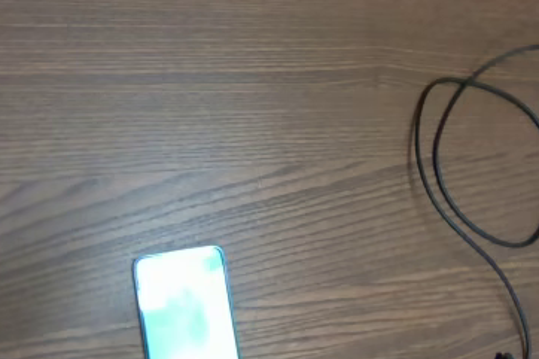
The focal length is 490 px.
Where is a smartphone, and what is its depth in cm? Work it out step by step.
Pixel: (183, 291)
Endpoints: (147, 356), (235, 342)
Size in the image = √((235 - 147)² + (356 - 342)²) = 89 px
True size ≈ 7.3 cm
Distance = focal length · true size / size in the image = 490 · 7.3 / 89 = 40.2 cm
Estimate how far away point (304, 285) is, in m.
0.450
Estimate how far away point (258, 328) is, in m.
0.428
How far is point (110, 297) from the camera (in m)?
0.391
